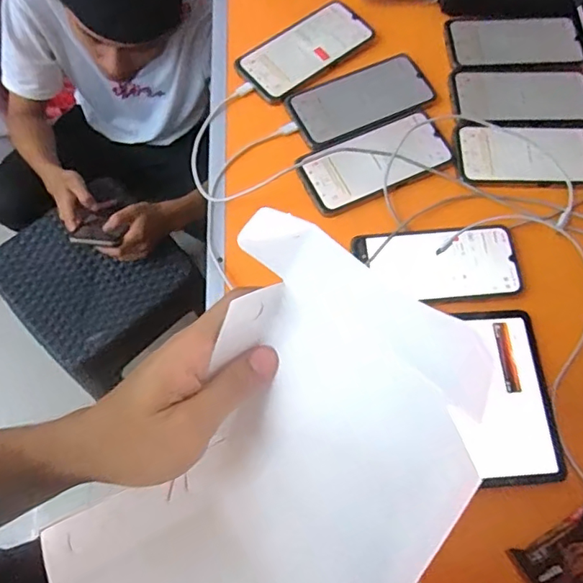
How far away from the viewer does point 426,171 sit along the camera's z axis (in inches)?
22.95

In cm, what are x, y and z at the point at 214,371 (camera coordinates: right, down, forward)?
(-4.0, 4.2, 28.1)

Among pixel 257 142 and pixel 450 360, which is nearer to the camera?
pixel 450 360

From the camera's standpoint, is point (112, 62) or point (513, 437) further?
point (112, 62)

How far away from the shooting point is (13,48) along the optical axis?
0.977 meters

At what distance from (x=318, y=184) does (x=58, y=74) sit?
71.1 cm

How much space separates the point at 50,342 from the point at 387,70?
2.252 feet

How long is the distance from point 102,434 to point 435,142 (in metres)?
0.476

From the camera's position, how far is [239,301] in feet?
0.864

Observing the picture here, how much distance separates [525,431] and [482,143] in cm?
31.8

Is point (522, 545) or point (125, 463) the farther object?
point (522, 545)

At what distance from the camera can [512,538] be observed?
46.1cm

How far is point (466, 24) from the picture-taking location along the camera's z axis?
0.659m

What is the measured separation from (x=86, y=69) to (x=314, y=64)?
0.590 metres

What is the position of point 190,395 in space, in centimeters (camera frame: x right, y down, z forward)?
(-5.1, 5.3, 26.9)

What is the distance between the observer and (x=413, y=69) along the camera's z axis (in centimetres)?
62.5

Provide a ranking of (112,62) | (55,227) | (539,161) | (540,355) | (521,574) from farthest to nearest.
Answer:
(55,227)
(112,62)
(539,161)
(540,355)
(521,574)

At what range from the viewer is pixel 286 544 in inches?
10.50

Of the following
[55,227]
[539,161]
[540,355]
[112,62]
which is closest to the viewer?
[540,355]

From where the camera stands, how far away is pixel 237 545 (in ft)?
0.903

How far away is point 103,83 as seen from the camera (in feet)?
3.492

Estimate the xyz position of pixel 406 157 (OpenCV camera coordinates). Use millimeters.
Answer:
(127, -147, 580)

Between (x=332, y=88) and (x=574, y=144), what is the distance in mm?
283
